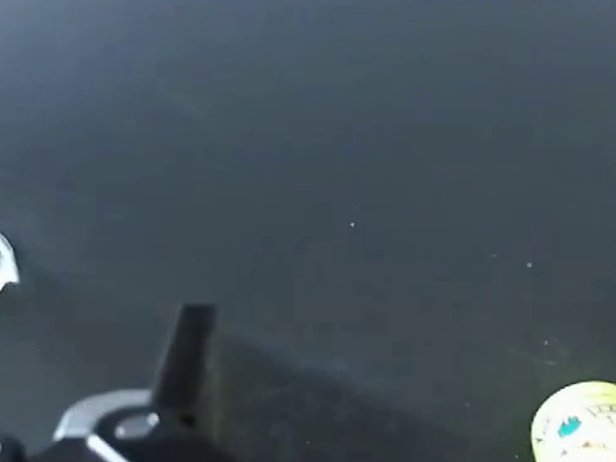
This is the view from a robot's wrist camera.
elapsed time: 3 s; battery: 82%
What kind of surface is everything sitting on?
A plain, dark, smooth surface
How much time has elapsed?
3 s
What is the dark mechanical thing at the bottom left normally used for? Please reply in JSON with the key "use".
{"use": "gripping and picking up objects"}
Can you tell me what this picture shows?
A mostly bare dark surface with part of a gripper at the bottom left, a round yellowish item with a colourful design at the bottom right corner, and a bit of something white at the left edge.
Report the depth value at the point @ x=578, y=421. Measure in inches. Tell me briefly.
It's about 23.6 in away.
